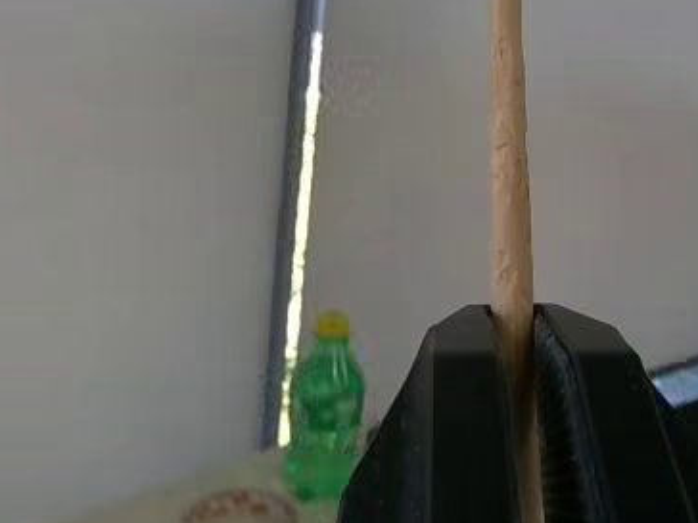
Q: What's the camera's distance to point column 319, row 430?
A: 24.6 inches.
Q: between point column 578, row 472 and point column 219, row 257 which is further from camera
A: Point column 219, row 257.
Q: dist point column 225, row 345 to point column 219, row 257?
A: 4.6 inches.
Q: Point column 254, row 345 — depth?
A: 39.5 inches.
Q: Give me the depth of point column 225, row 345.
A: 38.1 inches.
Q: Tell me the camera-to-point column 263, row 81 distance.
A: 35.2 inches.
